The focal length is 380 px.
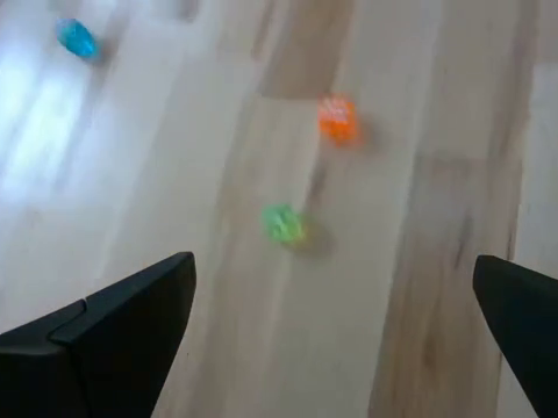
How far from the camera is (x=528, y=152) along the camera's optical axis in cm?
15.7

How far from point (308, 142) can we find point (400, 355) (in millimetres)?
106

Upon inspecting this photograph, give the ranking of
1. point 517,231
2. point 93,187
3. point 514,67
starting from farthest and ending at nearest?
point 93,187, point 514,67, point 517,231

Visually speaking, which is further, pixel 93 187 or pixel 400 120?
pixel 93 187

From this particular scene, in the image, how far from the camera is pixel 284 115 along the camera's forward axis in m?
0.197

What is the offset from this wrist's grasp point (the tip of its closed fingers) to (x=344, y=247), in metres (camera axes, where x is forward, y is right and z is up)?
(0.058, 0.013, 0.003)

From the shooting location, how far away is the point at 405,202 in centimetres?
16.5

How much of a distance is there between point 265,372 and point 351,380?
36 mm

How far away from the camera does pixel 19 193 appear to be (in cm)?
23.0

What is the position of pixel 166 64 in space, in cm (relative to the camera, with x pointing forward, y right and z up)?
(23.2, -6.7, 8.7)

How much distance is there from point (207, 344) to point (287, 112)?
12.0 centimetres

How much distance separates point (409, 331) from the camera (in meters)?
0.148

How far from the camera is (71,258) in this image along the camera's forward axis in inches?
8.05

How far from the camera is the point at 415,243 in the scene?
15.8cm

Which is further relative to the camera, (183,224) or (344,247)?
(183,224)

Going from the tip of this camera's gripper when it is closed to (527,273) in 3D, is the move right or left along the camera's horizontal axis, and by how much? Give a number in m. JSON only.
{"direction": "right", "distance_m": 0.043}

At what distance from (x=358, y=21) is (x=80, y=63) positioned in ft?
0.589

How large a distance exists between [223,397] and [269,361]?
0.025 m

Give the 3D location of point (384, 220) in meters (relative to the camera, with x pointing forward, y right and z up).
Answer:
(0.165, 0.047, -0.005)

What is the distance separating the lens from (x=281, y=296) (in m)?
0.167

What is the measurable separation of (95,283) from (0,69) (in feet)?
0.608

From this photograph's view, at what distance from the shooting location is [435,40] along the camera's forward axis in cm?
18.7

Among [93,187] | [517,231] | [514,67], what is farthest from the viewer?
[93,187]

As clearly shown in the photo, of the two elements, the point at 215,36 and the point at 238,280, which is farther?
the point at 215,36

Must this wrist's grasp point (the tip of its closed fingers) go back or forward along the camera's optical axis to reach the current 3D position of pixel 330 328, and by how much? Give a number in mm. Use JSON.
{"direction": "forward", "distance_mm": 49}

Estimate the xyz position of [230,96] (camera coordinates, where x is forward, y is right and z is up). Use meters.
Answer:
(0.210, -0.026, 0.062)

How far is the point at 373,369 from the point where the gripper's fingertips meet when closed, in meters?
0.063
